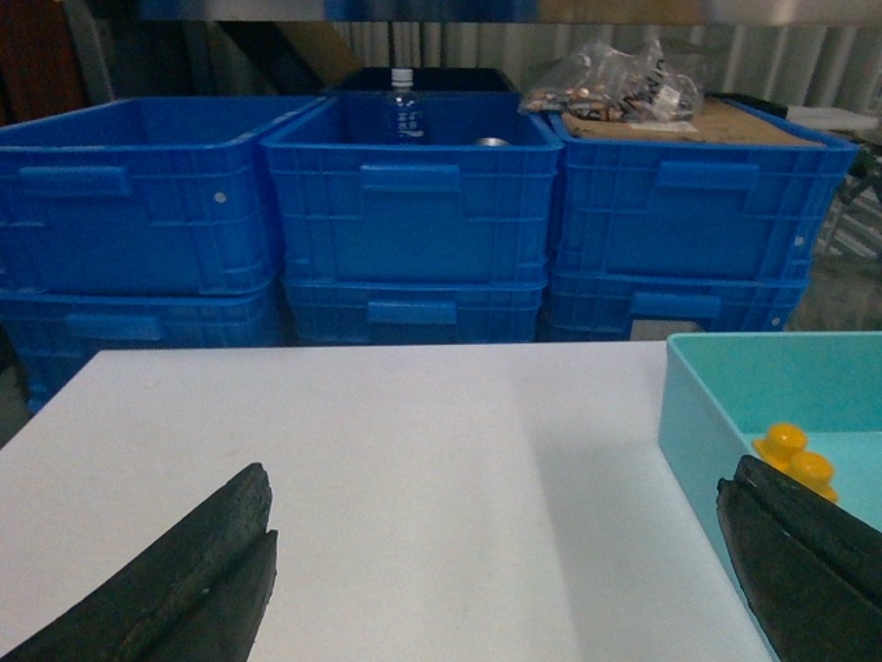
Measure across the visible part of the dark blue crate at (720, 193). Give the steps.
Physical span ≈ 30.1 cm
Edges: (564, 193), (833, 193)
Apparent span = 833 - 564 = 269 px
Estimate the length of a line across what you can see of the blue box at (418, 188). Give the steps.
Physical span ≈ 29.0 cm
Edges: (277, 188), (550, 188)
Apparent span = 550 - 277 = 273 px
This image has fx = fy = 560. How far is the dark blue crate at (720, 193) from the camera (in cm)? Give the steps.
Depth = focal length * physical span / apparent span = 560 * 30.1 / 269 = 62.7 cm
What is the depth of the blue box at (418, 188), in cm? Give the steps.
Depth = focal length * physical span / apparent span = 560 * 29.0 / 273 = 59.5 cm
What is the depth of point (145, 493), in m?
0.434
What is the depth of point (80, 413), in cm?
51.6
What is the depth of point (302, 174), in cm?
58.0
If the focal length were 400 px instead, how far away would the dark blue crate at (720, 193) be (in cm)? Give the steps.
Depth = focal length * physical span / apparent span = 400 * 30.1 / 269 = 44.8 cm
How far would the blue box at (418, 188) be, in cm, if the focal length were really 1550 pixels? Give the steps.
Depth = focal length * physical span / apparent span = 1550 * 29.0 / 273 = 164.7 cm
